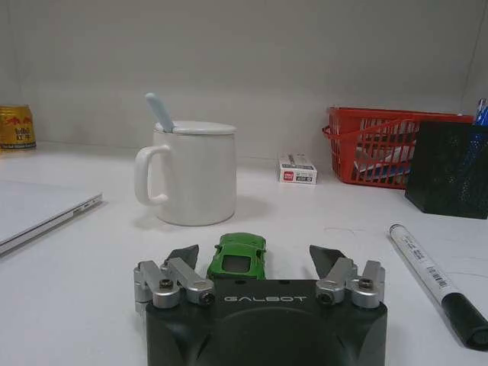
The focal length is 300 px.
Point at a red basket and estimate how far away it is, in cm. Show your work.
Location: (371, 140)
Edges: (393, 188), (399, 110)
Size in pixels = √((399 - 393)² + (188 - 110)²) = 78 px
True size ≈ 11.9 cm
Depth = focal length · true size / size in pixels = 300 · 11.9 / 78 = 45.8 cm
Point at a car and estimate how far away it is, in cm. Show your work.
Location: (239, 255)
Edges: (214, 255), (263, 256)
Size in pixels = √((263 - 214)² + (256 - 255)²) = 49 px
True size ≈ 3.5 cm
Depth = focal length · true size / size in pixels = 300 · 3.5 / 49 = 21.4 cm
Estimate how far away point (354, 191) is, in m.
0.44
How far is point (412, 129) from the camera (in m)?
0.42
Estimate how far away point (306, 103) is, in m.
0.61
